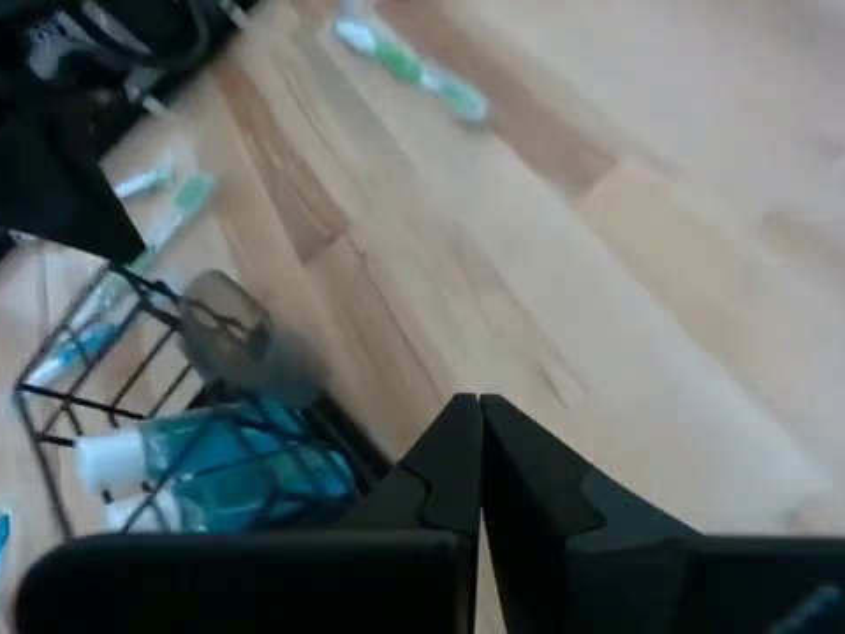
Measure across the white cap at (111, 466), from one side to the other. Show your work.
Real size ≈ 1.9 cm
Opposite edges: (106, 436), (115, 484)
Apparent size = √((115 − 106)² + (484 − 436)²) = 49 px
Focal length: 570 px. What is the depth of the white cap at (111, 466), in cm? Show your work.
Distance from the camera = focal length × real size / apparent size = 570 × 1.9 / 49 = 22.1 cm
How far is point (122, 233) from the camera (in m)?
0.275
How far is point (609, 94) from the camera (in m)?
0.277
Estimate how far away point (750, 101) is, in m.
0.240
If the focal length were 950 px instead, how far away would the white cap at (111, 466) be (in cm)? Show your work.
Distance from the camera = focal length × real size / apparent size = 950 × 1.9 / 49 = 36.8 cm
